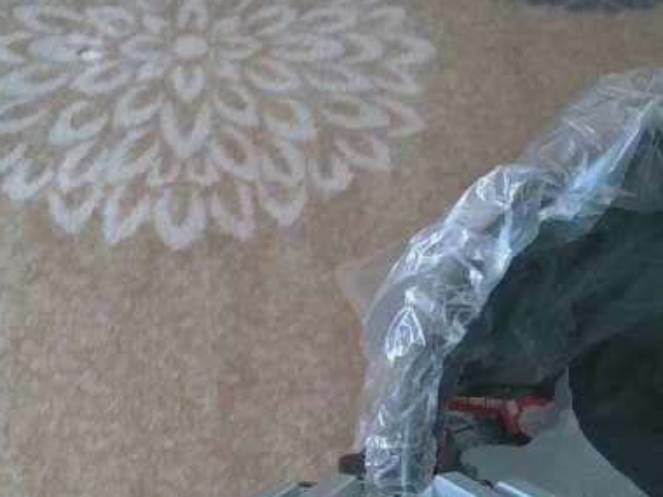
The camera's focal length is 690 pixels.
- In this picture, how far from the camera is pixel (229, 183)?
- 57.1cm
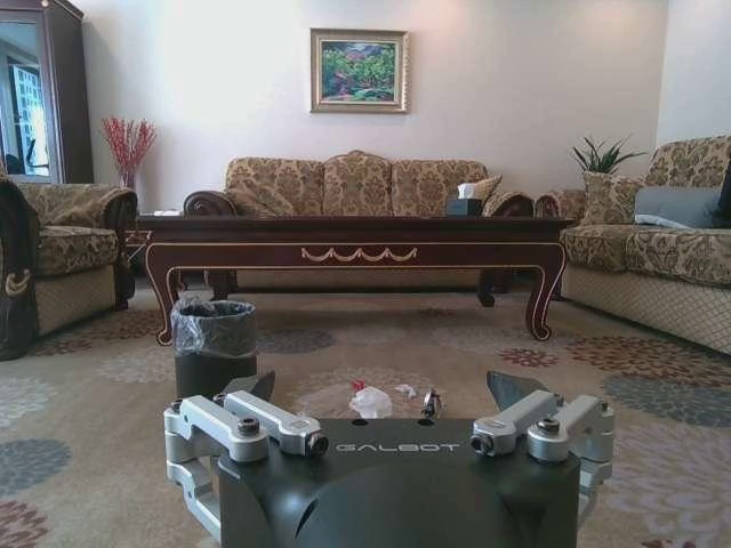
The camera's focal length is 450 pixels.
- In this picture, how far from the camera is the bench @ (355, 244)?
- 175.2cm
